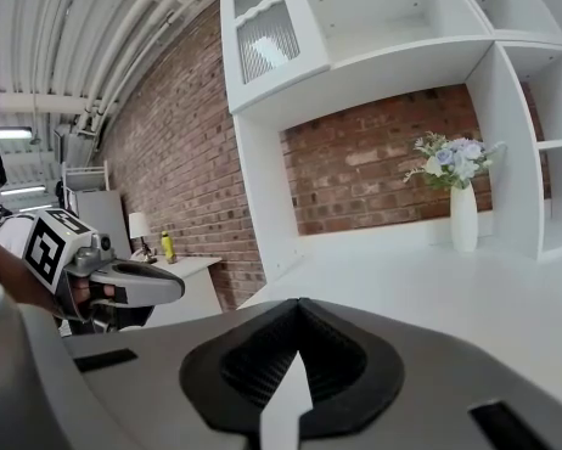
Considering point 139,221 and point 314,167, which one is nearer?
point 314,167

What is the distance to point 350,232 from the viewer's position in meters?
0.626

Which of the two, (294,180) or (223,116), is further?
(223,116)

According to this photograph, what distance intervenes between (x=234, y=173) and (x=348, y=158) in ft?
1.914

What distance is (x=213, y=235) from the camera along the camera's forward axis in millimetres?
1117

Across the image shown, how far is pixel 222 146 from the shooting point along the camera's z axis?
942 mm

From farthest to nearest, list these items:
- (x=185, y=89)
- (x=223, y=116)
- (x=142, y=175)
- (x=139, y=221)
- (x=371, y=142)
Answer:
(x=142, y=175) → (x=139, y=221) → (x=185, y=89) → (x=223, y=116) → (x=371, y=142)

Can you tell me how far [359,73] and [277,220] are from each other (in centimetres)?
49.9

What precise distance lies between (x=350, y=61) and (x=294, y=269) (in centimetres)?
61.7

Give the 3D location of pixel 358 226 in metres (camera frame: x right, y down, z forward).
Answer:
(0.303, 0.010, 0.684)

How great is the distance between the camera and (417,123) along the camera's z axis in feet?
1.604

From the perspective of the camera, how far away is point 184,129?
1084 millimetres

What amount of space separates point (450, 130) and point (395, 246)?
463 millimetres

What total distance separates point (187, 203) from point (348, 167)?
104.8 cm

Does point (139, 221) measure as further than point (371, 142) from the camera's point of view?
Yes

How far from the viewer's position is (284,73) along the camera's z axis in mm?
368

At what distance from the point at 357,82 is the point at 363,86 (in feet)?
0.132

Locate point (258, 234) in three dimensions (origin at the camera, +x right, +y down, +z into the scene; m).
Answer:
(-0.065, 0.027, 0.529)

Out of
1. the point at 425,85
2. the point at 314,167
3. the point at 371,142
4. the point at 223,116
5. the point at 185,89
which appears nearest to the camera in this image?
the point at 425,85

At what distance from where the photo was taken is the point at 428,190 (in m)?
0.525

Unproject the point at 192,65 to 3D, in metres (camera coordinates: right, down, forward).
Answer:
(-0.644, -1.087, 0.957)

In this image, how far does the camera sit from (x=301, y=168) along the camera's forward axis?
747mm

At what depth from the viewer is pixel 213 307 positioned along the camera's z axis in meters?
1.008
